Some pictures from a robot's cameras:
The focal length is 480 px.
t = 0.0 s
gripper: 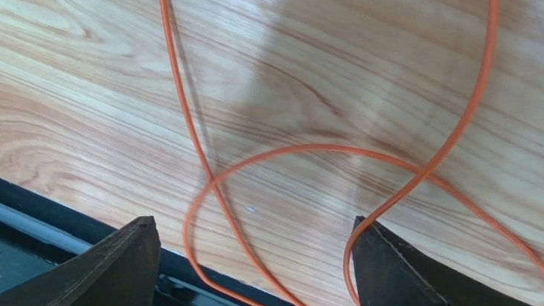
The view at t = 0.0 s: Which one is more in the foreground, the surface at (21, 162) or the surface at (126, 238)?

the surface at (126, 238)

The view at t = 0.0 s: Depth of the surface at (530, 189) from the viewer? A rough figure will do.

139 millimeters

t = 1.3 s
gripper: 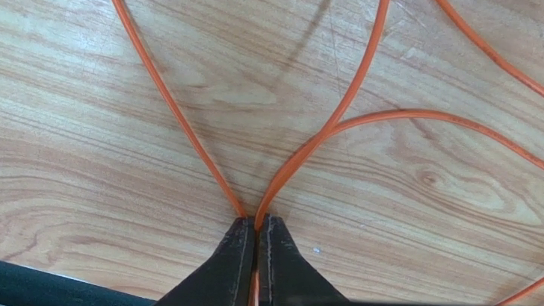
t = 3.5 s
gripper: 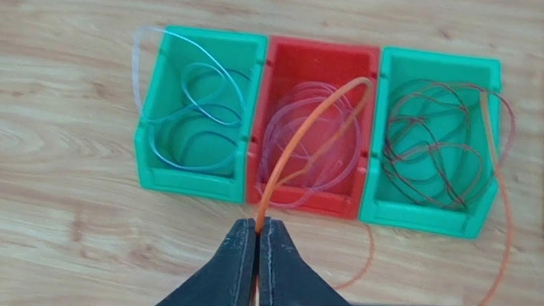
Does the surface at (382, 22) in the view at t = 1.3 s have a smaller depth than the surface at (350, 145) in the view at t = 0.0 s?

yes

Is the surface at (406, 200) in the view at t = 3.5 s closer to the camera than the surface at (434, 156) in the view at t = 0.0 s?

no

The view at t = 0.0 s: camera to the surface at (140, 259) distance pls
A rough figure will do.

125 millimeters

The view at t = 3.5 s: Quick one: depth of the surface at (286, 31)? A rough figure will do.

629 millimeters

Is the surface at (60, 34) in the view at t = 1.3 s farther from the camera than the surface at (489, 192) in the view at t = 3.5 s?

no

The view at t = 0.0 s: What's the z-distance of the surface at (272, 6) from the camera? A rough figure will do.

131 millimeters

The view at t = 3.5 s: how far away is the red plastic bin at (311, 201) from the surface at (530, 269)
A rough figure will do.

240 millimeters

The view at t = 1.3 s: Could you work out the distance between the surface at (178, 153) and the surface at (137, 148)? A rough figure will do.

12 millimeters

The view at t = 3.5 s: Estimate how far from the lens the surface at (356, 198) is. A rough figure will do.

492 millimeters

